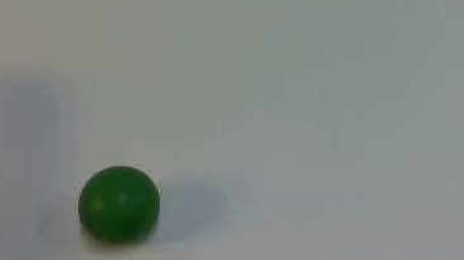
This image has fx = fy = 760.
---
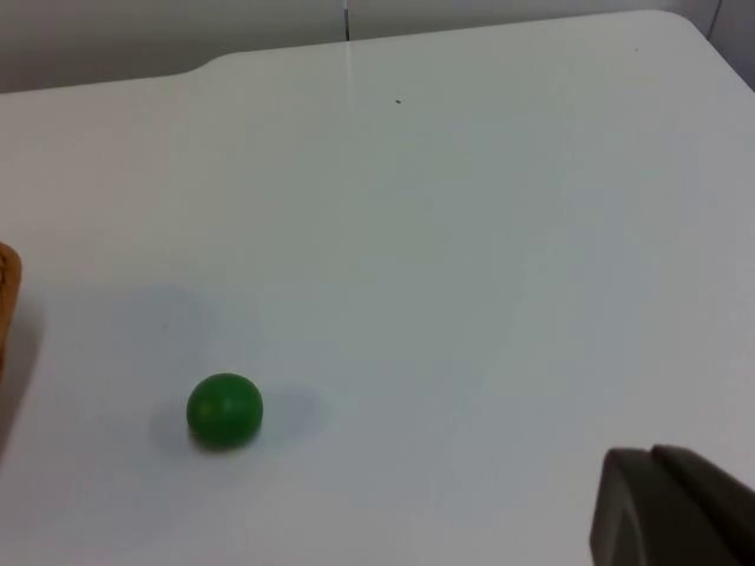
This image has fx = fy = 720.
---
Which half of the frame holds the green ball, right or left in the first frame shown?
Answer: left
